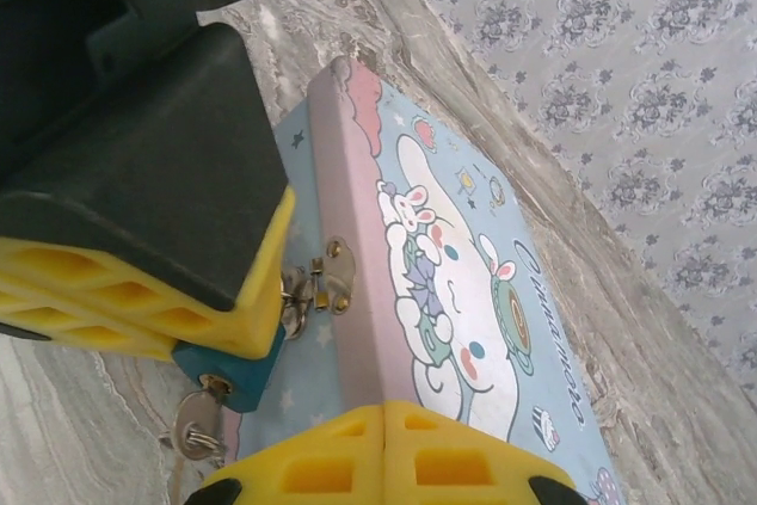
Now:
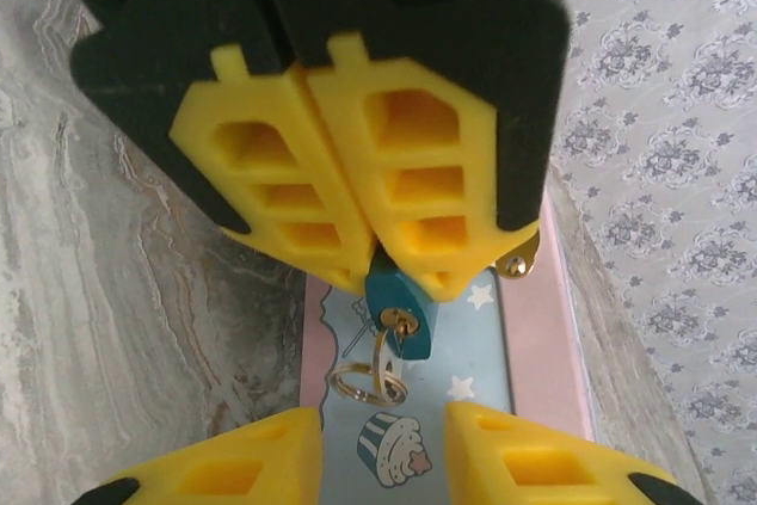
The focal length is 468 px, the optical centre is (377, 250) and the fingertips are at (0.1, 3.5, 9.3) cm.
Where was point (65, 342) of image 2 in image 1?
[8, 426]
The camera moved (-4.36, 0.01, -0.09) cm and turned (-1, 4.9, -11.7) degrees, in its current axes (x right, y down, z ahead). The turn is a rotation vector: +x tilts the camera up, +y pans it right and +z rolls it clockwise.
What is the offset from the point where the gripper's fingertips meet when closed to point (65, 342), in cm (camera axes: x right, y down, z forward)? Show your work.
Match in image 1: (8, 426)
Lens distortion: small
Without the rotation = (8, 426) rotated by (1, -4.9, 11.7) degrees = (-90, 342)
Shift in x = -90 - 65 = -155 px
Pixels from centre = -90 - 377 = -467 px
Depth = (focal length × move right - pixels from centre × move ahead) / shift = (468 × (-4.36) - (-467) × (-0.09)) / (-155) = (-2040.48 - 42.03) / (-155) = -2082.51 / (-155) = 13.4 cm
Right of the camera ≈ -9.1 cm
Down from the camera ≈ 2.7 cm
From the fingertips = (right, down, depth) - fingertips = (-9.1, 2.7, 13.4) - (0.1, 3.5, 9.3) = (-9.2, -0.8, 4.1) cm
If I closed now, would that point be between the fingertips? no
